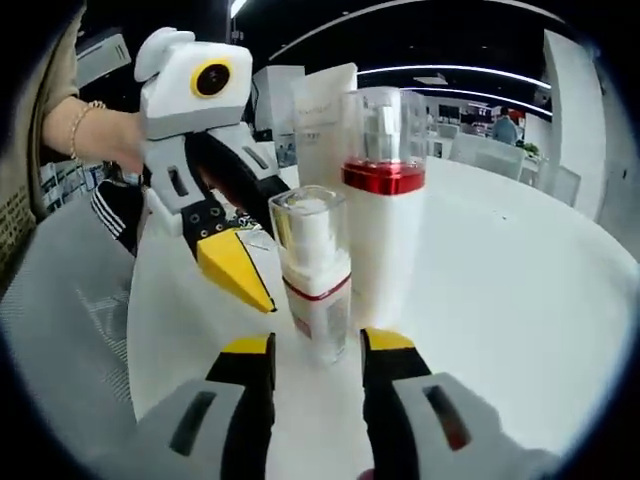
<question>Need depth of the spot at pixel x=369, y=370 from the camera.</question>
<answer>2.9in</answer>
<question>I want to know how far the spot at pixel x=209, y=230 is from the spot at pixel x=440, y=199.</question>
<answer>17.1in</answer>
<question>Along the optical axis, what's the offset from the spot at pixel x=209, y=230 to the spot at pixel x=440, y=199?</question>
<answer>11.4in</answer>
